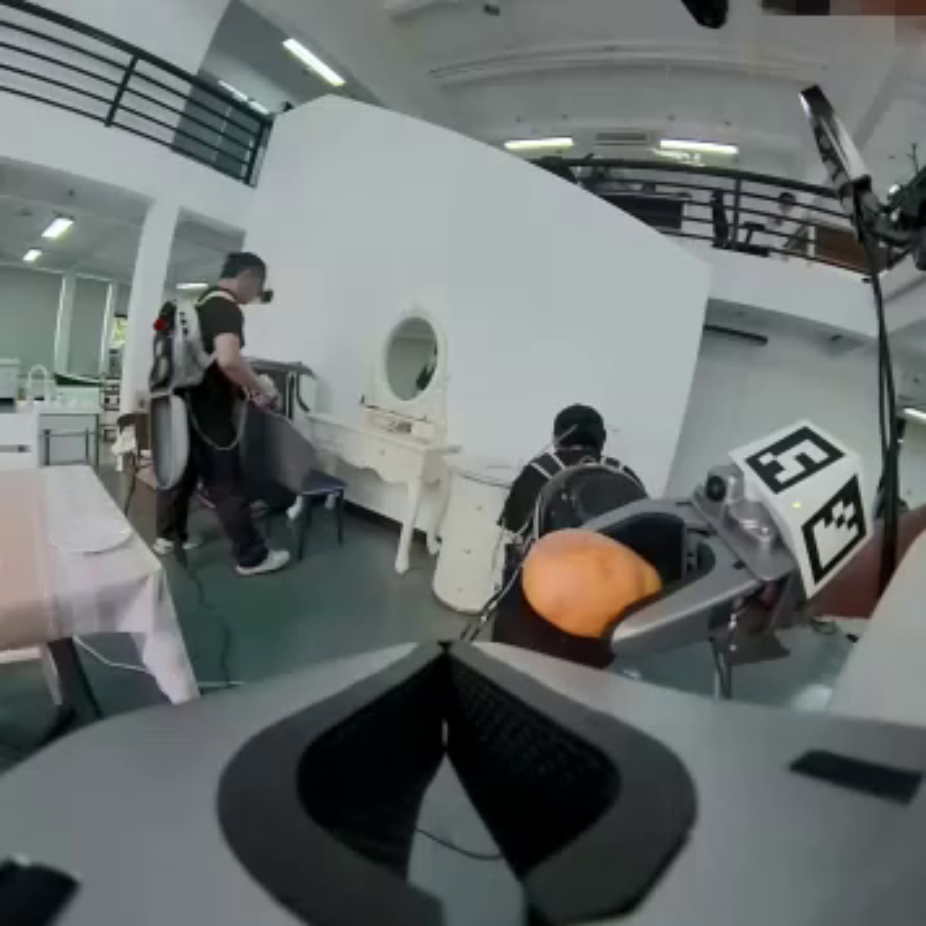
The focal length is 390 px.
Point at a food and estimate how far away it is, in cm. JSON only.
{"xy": [583, 578], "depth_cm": 20.3}
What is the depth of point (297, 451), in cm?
198.1
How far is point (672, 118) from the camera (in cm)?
454.2
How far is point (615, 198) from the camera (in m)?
3.344
